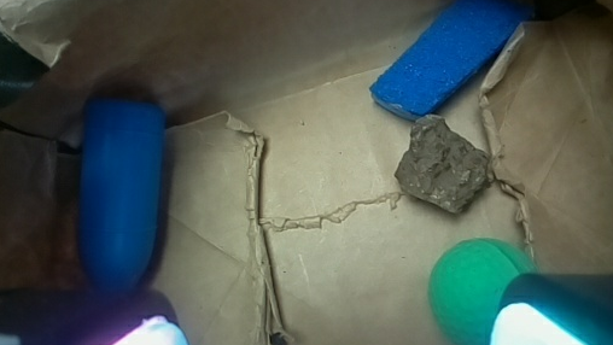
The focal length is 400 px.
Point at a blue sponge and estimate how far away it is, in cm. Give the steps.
Position in the image: (470, 31)
Endpoints: (428, 29), (472, 74)
Size in the image = sqrt((472 - 428)^2 + (74 - 29)^2) = 63 px
True size ≈ 2.7 cm
Depth = focal length * true size / size in the image = 400 * 2.7 / 63 = 17.1 cm
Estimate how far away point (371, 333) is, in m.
0.163
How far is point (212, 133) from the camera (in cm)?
18.8
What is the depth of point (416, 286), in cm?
16.4
